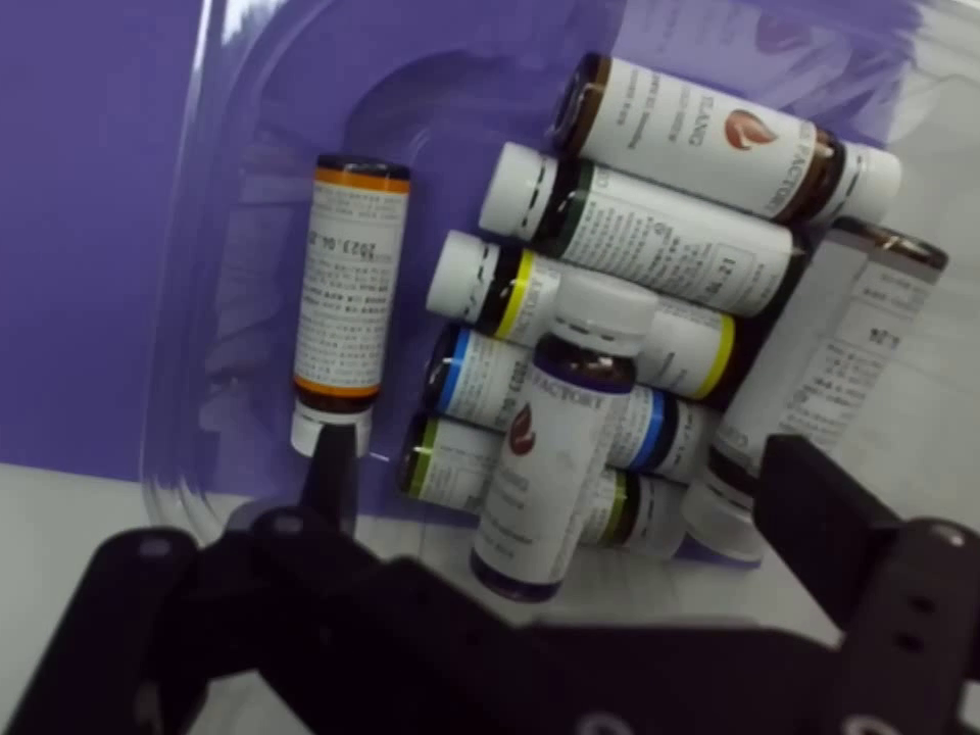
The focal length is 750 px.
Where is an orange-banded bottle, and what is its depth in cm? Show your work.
Position in the image: (360, 185)
Endpoints: (301, 301), (390, 313)
Apparent size = √((390 − 301)² + (313 − 301)²) = 90 px
Physical size ≈ 2.3 cm
Distance = focal length × physical size ÷ apparent size = 750 × 2.3 ÷ 90 = 19.2 cm
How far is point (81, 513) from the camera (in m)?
0.24
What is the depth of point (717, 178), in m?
0.17
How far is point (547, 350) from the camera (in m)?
0.17
